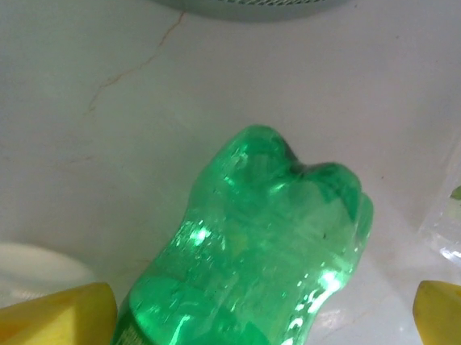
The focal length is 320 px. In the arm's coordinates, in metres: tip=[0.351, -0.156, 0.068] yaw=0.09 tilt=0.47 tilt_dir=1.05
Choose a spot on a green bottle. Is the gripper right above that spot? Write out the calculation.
Green bottle: pixel (270, 239)
Going straight down, the gripper lands at: (264, 298)
Offset right in the picture: about 0.002 m
Offset up in the picture: about 0.018 m
Picture right, in the arm's axes = (cos(yaw), sin(yaw)) = (cos(0.09), sin(0.09)) = (0.996, 0.090)
Picture up, in the arm's axes = (-sin(yaw), cos(yaw)) = (-0.090, 0.996)
Move = offset right * picture right + offset up * picture up = 0.002 * (0.996, 0.090) + 0.018 * (-0.090, 0.996) = (0.000, 0.018) m
Goal = tip + move = (0.351, -0.156) + (0.000, 0.018) = (0.351, -0.138) m
Length of the move = sqrt(0.000^2 + 0.018^2) = 0.018 m
Lined up (within 0.02 m)? 0.018 < 0.02, so yes
